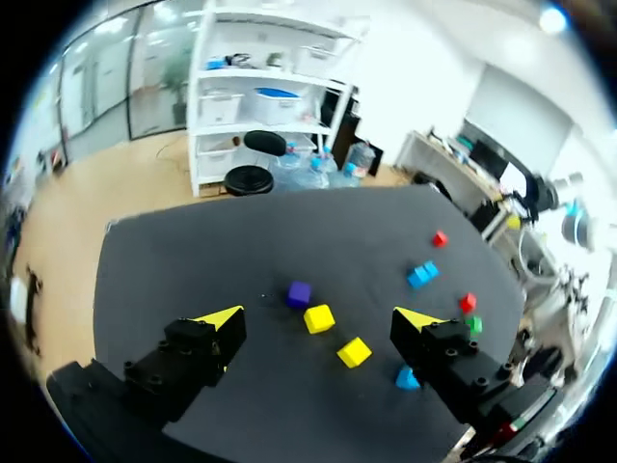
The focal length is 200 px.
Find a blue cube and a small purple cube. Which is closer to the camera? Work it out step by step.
Blue cube: at (406, 380), depth ≈ 21.8 cm
Small purple cube: at (299, 296), depth ≈ 27.6 cm
Depths: 21.8 < 27.6
Answer: blue cube
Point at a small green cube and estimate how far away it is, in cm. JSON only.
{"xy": [474, 322], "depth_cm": 30.7}
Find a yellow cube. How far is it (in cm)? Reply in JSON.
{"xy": [357, 351], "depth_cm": 23.8}
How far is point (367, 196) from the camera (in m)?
0.575
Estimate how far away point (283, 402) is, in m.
0.190
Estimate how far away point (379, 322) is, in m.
0.306
